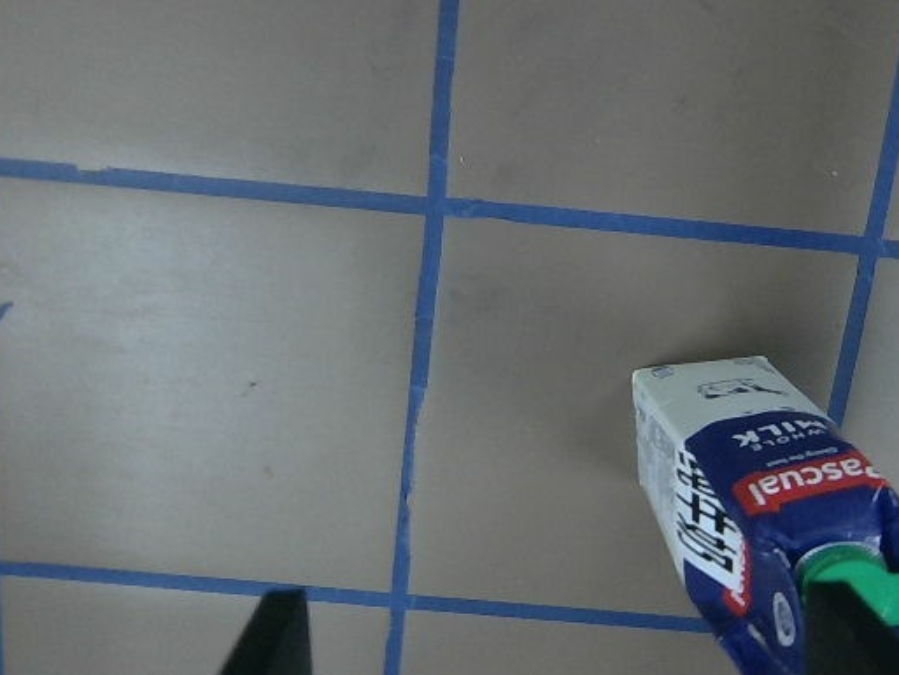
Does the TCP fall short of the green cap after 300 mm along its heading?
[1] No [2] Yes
1
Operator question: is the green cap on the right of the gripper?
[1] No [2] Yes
2
